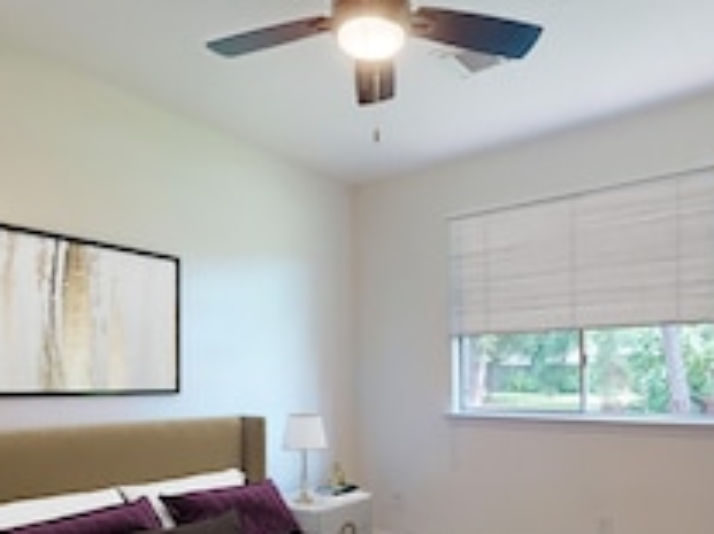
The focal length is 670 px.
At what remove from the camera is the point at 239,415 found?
3885 millimetres

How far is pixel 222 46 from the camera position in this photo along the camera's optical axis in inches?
94.5

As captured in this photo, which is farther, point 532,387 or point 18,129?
point 532,387

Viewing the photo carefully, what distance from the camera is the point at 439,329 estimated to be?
4415mm

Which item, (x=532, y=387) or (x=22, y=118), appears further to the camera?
(x=532, y=387)

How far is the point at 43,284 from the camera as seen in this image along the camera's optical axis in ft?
10.1

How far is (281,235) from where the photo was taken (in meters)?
4.38

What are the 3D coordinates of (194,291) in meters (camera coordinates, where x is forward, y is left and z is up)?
(3.78, 0.89, -0.19)

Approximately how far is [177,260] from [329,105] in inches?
44.8

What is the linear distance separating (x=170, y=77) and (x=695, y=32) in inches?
91.0

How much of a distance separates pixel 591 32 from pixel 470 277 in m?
1.74

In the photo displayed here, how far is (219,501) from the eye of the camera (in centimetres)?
295

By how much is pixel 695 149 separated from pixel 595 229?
620 millimetres

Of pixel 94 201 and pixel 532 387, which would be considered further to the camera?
pixel 532 387

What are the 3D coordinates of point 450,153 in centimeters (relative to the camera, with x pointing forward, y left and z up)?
(438, -59, 64)

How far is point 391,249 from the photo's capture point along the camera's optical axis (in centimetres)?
474

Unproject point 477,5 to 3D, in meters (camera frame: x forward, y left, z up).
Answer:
(2.73, -0.46, 0.94)

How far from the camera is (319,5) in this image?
282cm

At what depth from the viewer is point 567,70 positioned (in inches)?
128

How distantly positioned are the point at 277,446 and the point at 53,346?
155 centimetres

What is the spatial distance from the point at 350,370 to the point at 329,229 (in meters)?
1.00
